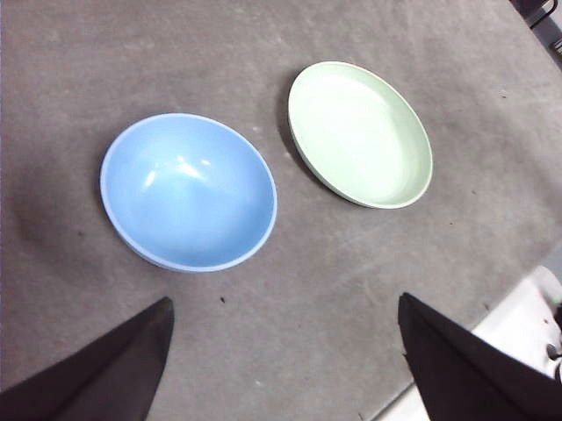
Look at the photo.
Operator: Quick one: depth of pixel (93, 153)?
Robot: Approx. 34 centimetres.
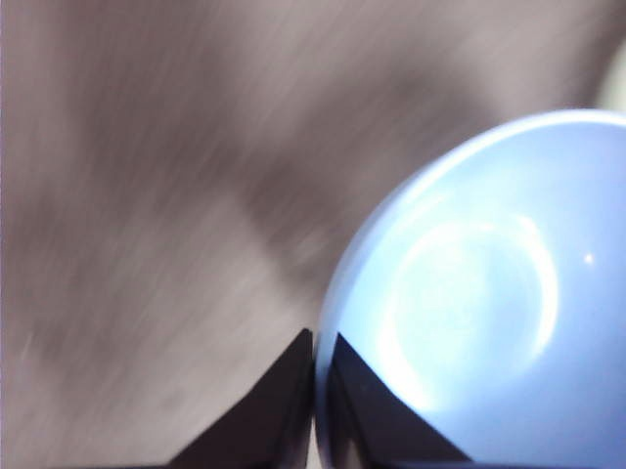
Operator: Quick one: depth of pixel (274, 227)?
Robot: Approx. 20 centimetres.
